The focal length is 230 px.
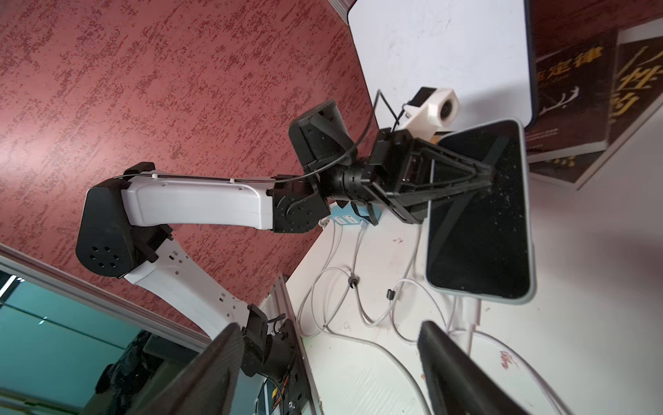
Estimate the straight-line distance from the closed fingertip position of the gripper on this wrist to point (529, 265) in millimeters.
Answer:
149

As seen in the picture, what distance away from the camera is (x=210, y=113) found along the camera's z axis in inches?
24.82

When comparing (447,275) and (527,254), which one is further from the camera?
(447,275)

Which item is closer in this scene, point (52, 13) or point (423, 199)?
point (423, 199)

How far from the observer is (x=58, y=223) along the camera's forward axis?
568 mm

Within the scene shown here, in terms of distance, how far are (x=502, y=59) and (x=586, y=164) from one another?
154 millimetres

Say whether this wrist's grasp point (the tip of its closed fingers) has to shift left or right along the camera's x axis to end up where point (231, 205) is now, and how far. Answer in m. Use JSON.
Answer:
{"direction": "left", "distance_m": 0.123}

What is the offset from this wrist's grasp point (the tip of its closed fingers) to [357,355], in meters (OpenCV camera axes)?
(0.049, 0.180, 0.281)

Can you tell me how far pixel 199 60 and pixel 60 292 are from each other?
0.643 metres

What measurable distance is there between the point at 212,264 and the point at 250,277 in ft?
0.396

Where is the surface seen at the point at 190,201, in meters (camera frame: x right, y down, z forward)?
(-0.171, -0.002, 0.290)

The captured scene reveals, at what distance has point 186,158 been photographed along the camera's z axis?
631mm

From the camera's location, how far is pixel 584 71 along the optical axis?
0.317m

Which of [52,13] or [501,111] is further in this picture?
[52,13]

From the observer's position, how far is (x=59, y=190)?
1.829 ft

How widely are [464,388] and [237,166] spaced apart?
69.7 cm

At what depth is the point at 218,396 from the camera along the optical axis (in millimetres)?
80

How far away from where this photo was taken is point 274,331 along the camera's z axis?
57.2 centimetres

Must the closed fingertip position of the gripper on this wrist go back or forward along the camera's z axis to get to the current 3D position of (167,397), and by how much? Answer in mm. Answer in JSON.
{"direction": "back", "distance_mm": 34}

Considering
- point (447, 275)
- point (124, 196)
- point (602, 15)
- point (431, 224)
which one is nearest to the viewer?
point (447, 275)

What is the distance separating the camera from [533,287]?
0.151 meters

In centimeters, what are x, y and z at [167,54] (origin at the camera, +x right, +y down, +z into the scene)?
(-39.6, -34.3, 57.6)

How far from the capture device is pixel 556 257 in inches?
9.89

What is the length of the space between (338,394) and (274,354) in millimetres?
149

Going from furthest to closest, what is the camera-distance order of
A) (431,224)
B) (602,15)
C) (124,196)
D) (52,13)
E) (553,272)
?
(52,13), (602,15), (124,196), (553,272), (431,224)

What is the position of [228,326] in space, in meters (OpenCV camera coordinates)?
(-0.039, 0.045, 0.091)

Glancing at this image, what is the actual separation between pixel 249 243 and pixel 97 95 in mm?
498
